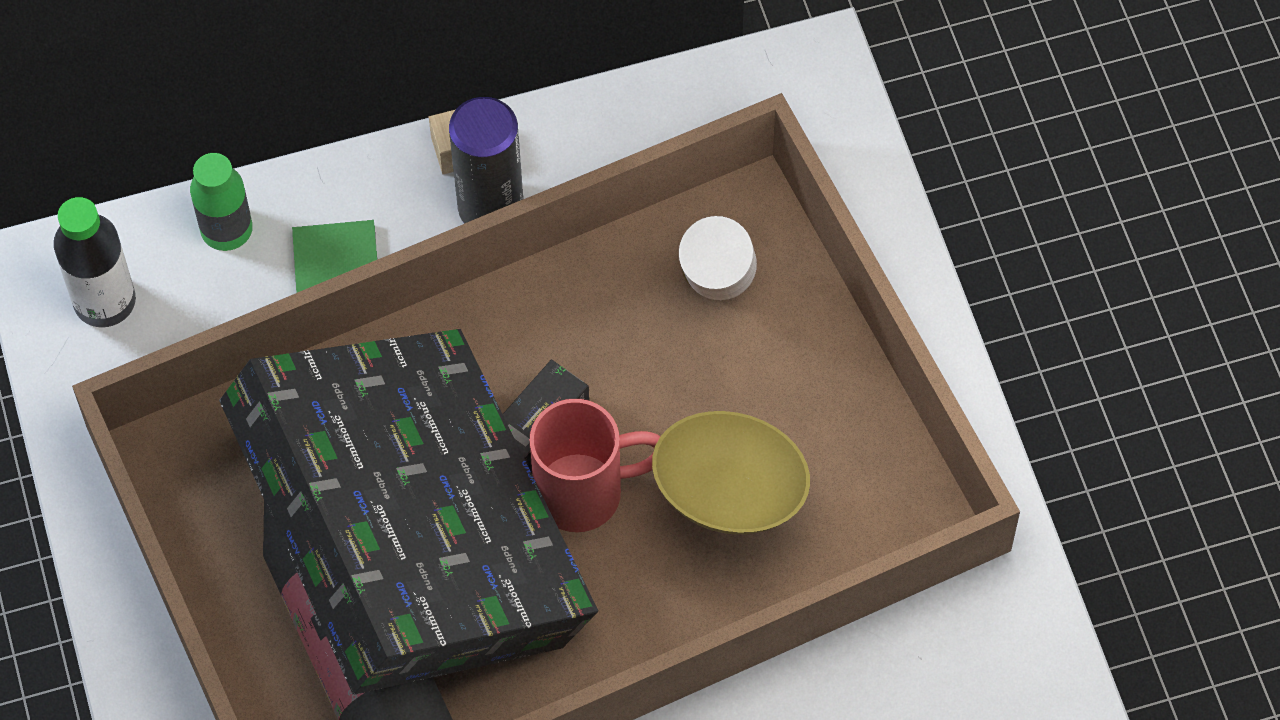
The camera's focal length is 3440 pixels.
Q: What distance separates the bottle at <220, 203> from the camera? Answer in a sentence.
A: Along the camera's viewing axis, the bottle at <220, 203> is 268cm out.
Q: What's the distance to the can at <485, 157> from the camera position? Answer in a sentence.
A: The z-distance from the camera to the can at <485, 157> is 263cm.
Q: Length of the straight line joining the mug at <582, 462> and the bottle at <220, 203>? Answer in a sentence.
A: Between the mug at <582, 462> and the bottle at <220, 203>, the distance is 35cm.
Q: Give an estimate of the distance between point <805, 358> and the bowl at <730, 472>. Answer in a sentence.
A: The distance of point <805, 358> from the bowl at <730, 472> is about 14cm.
